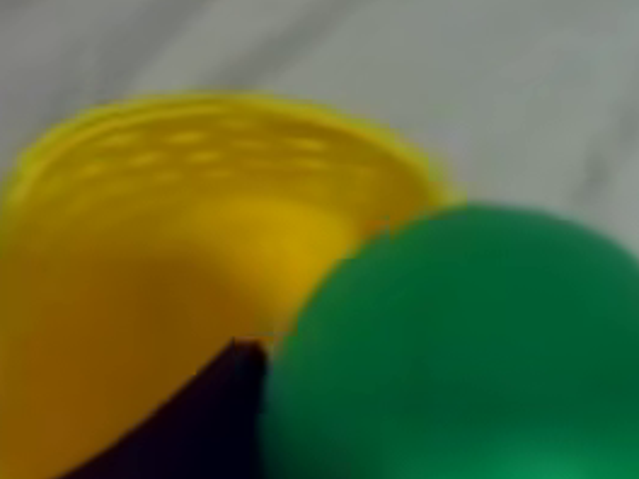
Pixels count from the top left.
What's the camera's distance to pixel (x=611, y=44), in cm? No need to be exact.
48 cm or so.

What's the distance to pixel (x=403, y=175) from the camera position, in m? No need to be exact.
I'd estimate 0.36 m.

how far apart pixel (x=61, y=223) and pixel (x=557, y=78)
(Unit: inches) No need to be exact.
I'd say 10 in.

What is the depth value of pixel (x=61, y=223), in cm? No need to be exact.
Around 41 cm.

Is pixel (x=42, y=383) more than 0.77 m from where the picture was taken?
No.

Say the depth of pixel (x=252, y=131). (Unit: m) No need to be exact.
Estimated at 0.40 m.

